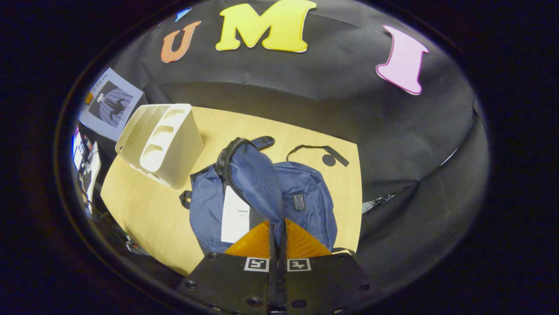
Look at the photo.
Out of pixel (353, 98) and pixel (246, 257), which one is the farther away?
pixel (353, 98)

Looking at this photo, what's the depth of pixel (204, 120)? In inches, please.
22.9

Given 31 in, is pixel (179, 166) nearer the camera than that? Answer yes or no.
Yes.

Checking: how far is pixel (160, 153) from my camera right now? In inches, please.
12.1

